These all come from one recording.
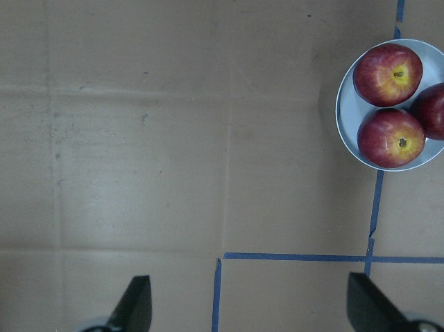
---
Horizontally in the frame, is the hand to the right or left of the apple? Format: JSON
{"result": "left"}
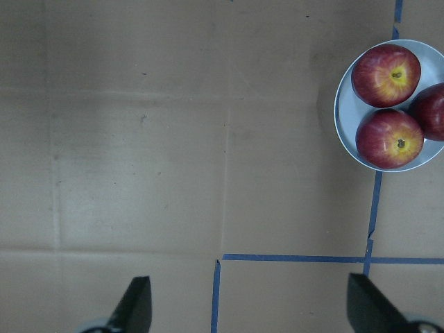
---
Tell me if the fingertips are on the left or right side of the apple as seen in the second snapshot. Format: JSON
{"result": "left"}
